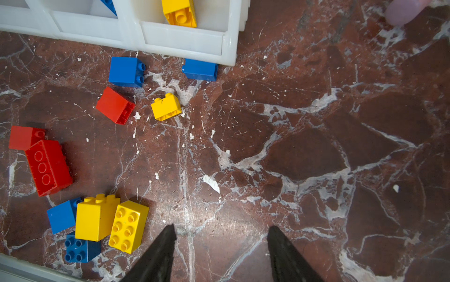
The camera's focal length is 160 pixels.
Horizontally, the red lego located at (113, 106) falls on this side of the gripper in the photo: left
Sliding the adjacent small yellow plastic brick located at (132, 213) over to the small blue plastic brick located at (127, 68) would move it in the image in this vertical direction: up.
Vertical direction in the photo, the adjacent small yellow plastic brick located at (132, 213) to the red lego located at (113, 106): up.
